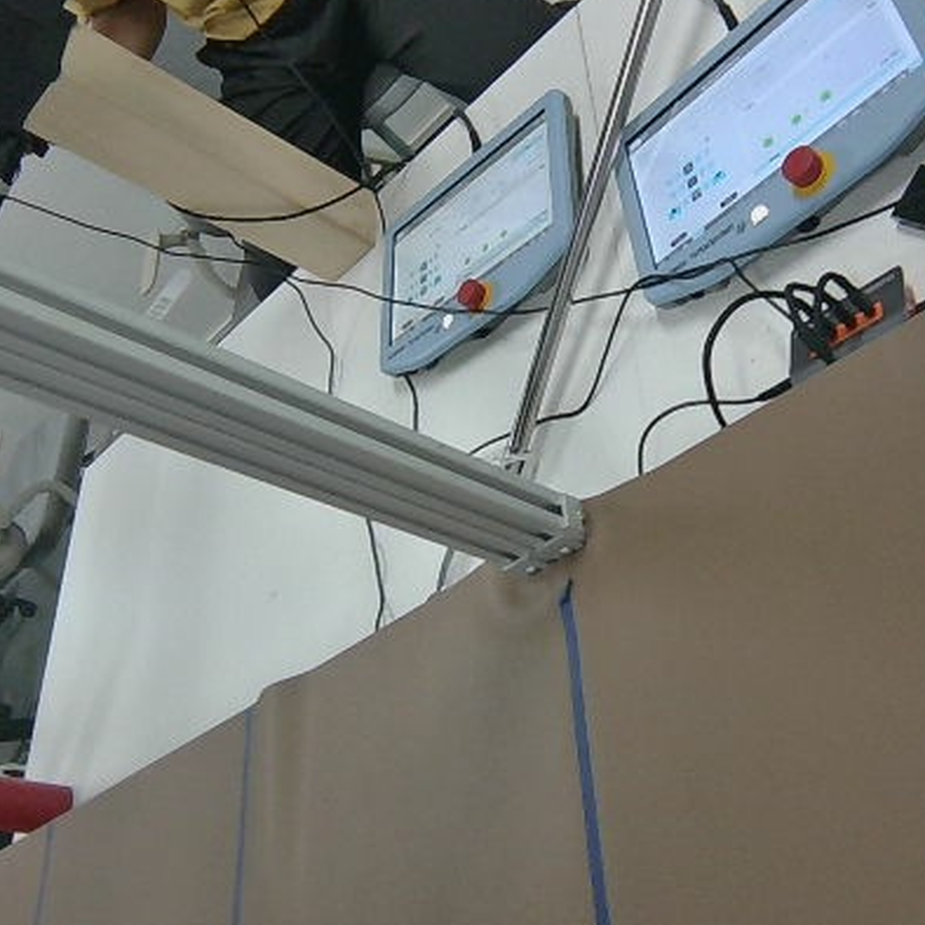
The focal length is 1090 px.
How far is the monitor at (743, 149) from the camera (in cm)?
83.9
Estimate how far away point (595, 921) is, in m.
0.610
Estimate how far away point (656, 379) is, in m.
0.889
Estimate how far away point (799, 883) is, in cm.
53.0
